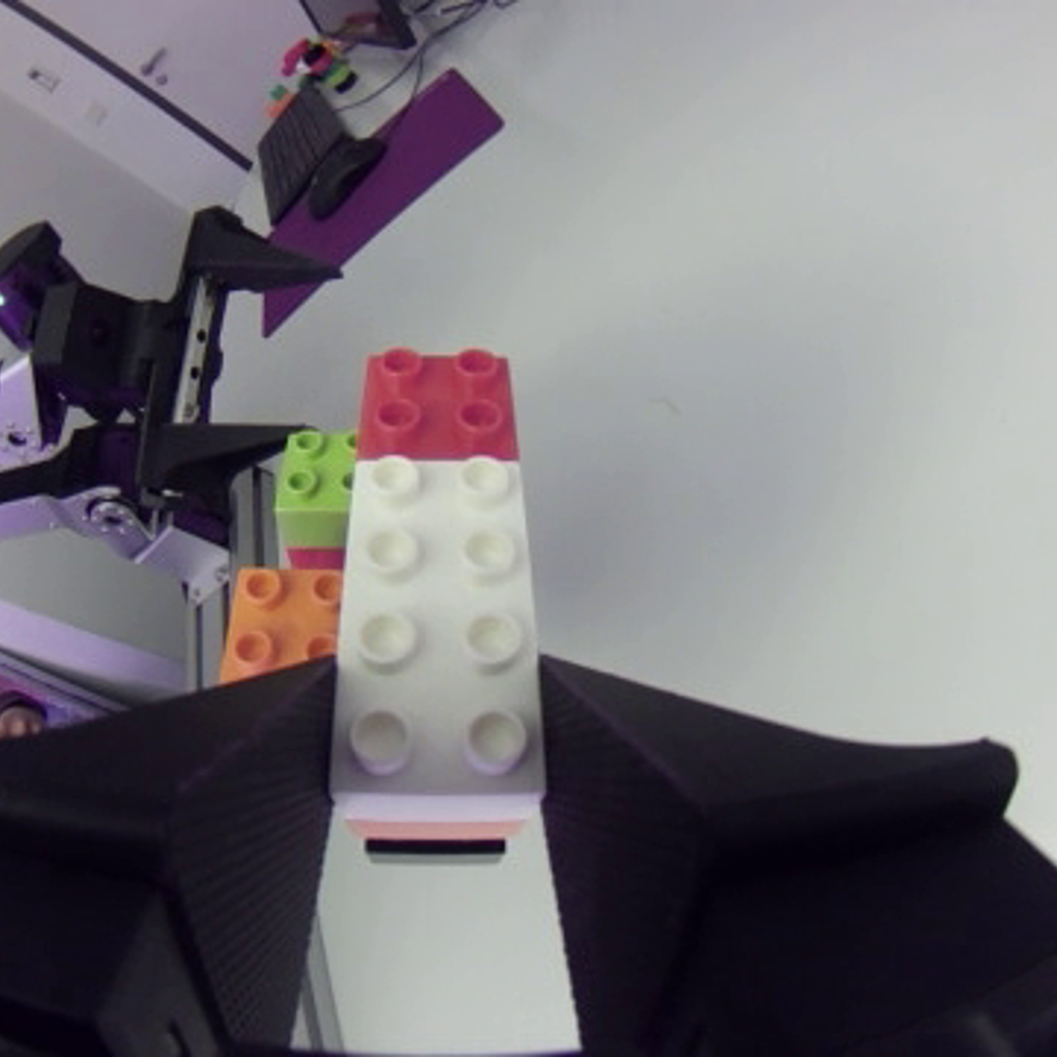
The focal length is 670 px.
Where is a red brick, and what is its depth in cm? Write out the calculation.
Pixel: (438, 403)
Opposite edges: (362, 405), (512, 405)
Span in the image = 512 − 362 = 150 px
True span ≈ 3.1 cm
Depth = focal length × true span ÷ span in the image = 670 × 3.1 ÷ 150 = 13.8 cm
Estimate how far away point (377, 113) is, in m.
0.827
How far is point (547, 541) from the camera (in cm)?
35.9
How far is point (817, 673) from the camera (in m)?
0.238
